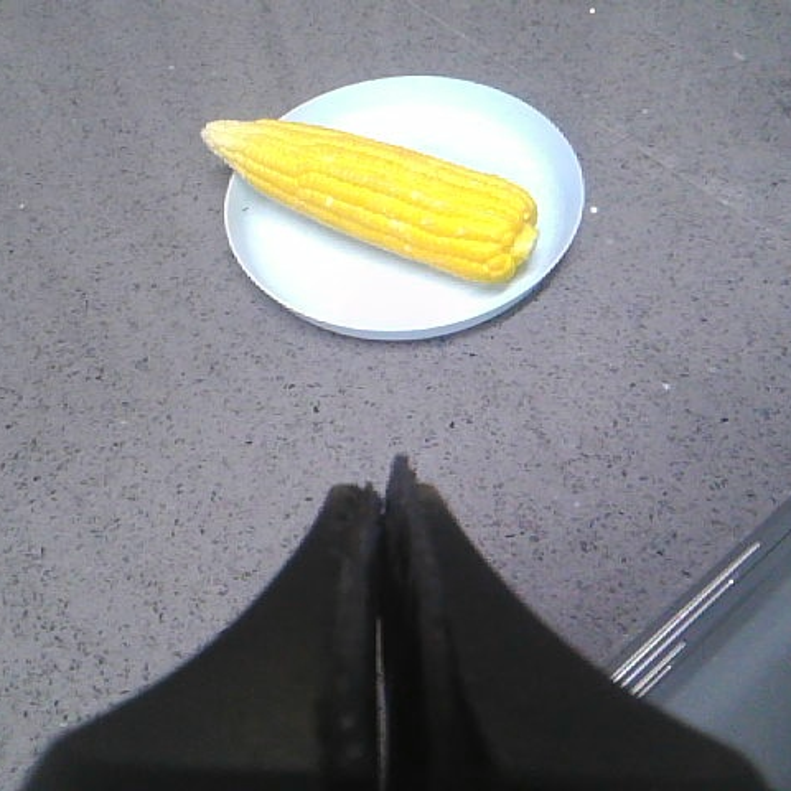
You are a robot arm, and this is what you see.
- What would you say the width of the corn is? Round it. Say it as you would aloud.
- five centimetres
